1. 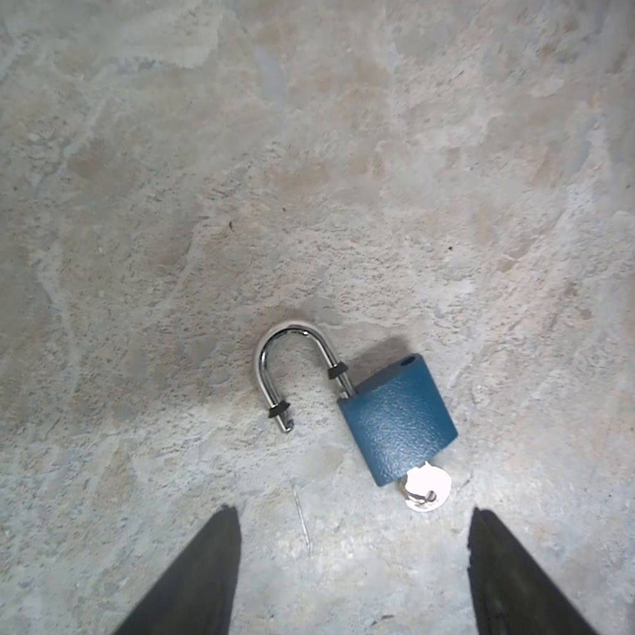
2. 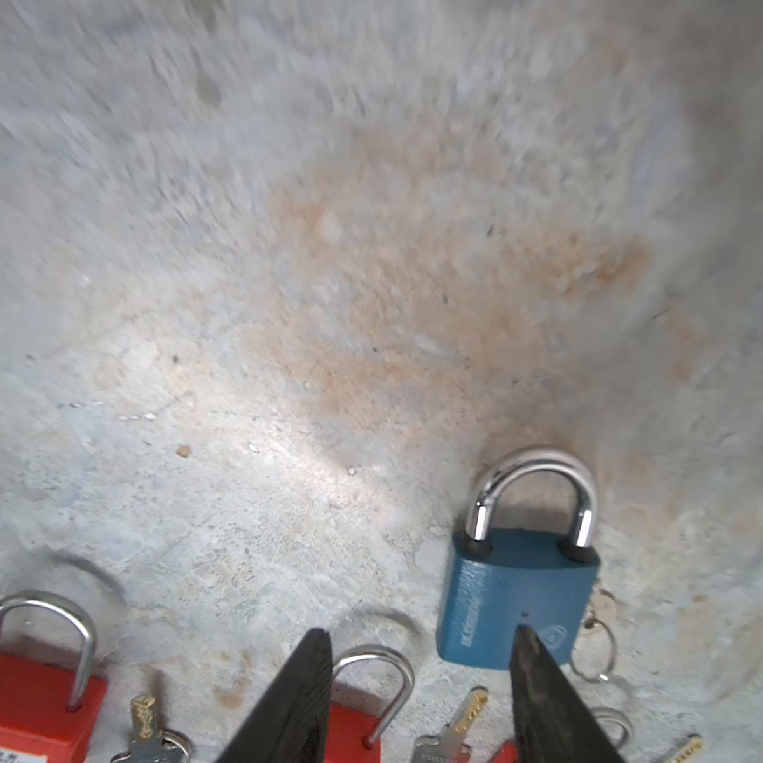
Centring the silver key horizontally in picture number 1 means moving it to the left.
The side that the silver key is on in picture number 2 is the left.
